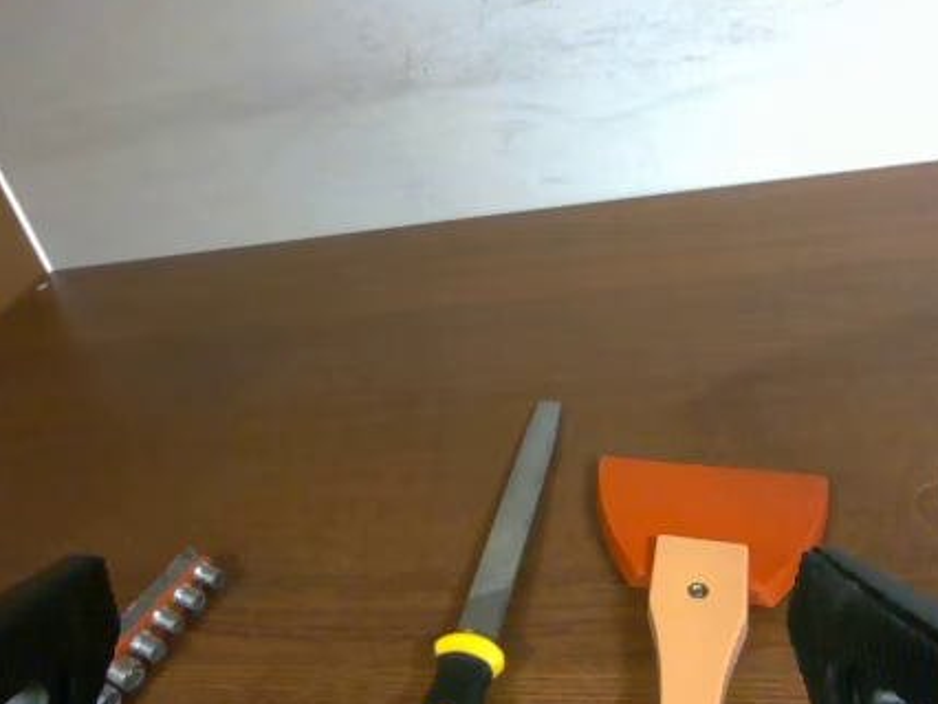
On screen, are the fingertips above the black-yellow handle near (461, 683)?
Yep
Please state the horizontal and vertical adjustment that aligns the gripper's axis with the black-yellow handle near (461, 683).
Right by 0.1 centimetres / down by 14.4 centimetres
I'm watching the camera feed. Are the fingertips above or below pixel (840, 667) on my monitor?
Above
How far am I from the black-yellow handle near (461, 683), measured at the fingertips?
Approx. 17.5 centimetres
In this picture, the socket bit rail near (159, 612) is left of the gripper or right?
Left
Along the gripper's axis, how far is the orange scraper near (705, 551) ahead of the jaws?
Approx. 14.0 centimetres
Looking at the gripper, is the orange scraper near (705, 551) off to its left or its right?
Right
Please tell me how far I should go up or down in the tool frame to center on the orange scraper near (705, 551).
Down by 12.4 centimetres
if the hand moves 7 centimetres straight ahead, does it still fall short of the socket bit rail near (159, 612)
Yep
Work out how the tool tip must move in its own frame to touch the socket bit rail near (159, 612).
Left by 12.6 centimetres / down by 16.5 centimetres / forward by 14.7 centimetres
